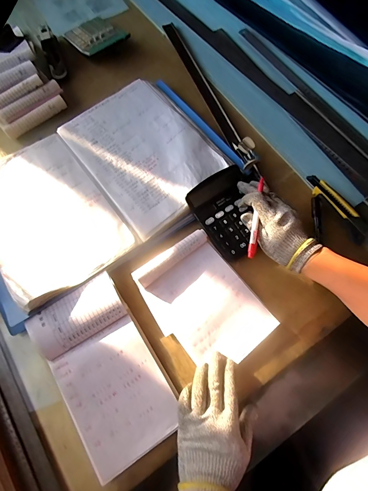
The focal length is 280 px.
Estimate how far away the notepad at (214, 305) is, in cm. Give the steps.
Edge pixels: (159, 253), (245, 357)
Physical span ≈ 21.5 cm
Span in pixels = √((245 - 159)² + (357 - 253)²) = 135 px
Depth = focal length × physical span / span in pixels = 280 × 21.5 / 135 = 44.6 cm
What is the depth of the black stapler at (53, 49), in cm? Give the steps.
Edge pixels: (43, 25), (61, 80)
Physical span ≈ 13.0 cm
Span in pixels = √((61 - 43)² + (80 - 25)²) = 58 px
Depth = focal length × physical span / span in pixels = 280 × 13.0 / 58 = 62.8 cm
